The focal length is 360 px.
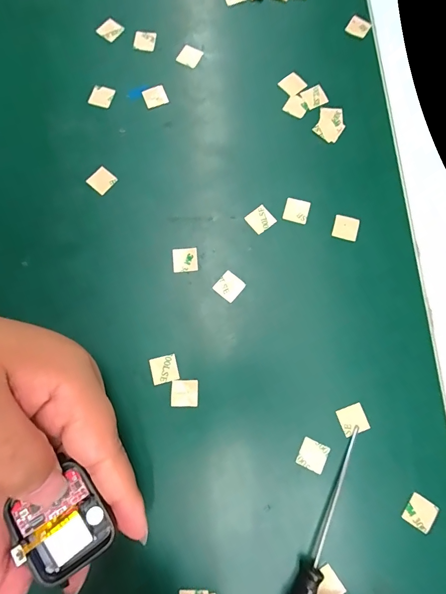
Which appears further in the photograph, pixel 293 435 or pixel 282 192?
pixel 282 192

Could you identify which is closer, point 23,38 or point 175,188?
point 175,188

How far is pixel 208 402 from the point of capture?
21.1cm

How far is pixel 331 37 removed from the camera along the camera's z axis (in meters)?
0.266

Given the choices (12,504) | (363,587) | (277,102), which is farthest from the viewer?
(277,102)

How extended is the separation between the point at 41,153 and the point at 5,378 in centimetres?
16.9

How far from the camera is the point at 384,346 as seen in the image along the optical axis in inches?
8.45

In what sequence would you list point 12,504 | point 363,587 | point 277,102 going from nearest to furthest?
point 12,504
point 363,587
point 277,102

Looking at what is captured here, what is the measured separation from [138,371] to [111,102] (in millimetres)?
187

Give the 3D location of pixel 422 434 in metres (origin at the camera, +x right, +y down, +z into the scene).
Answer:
(0.113, 0.078, 0.206)

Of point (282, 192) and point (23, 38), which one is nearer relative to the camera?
point (282, 192)

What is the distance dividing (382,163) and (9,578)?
0.996 ft

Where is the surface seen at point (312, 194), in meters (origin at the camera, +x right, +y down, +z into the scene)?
(0.059, -0.068, 0.239)

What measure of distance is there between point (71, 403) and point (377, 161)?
23.7 centimetres

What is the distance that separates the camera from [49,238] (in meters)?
0.233

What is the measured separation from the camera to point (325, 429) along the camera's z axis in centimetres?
20.7

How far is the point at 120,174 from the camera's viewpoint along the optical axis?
0.244 m

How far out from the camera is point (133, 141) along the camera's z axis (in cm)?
24.8

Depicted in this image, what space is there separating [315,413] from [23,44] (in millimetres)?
335

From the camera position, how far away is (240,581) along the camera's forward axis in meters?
0.192

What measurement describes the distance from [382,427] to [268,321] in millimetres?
89

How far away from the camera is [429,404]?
0.209 meters

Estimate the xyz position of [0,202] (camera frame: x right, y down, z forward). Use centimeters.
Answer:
(-14.8, -6.3, 24.0)
